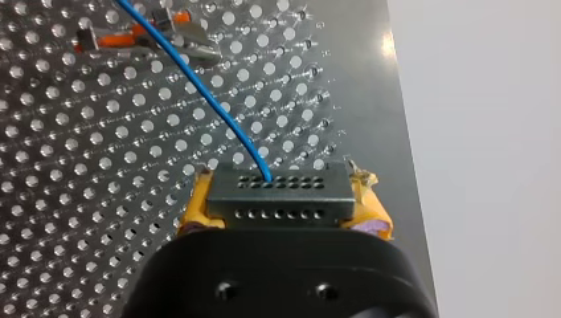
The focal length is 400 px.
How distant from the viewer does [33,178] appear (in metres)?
0.313

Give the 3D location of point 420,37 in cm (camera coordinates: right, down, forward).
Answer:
(11.5, -11.1, 33.5)

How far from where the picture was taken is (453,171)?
1.198 feet

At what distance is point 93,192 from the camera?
0.319m

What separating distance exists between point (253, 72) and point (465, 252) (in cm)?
26.2

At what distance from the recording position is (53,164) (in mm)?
311

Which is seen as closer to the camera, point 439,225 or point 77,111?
point 77,111

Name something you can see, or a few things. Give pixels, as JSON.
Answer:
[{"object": "orange-and-metal clamp", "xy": [184, 39]}, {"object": "black connector", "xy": [277, 195]}]

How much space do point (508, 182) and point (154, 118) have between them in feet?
1.055

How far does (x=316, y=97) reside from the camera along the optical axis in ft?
1.076

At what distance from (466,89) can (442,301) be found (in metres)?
0.204

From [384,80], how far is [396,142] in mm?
53

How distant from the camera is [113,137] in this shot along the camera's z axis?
31.1cm

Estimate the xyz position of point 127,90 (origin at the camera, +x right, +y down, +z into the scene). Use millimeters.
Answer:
(-118, -61, 306)

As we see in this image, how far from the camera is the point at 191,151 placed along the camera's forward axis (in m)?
0.324

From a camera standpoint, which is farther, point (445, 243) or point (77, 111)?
point (445, 243)

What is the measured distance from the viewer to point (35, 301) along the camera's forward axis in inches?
13.29
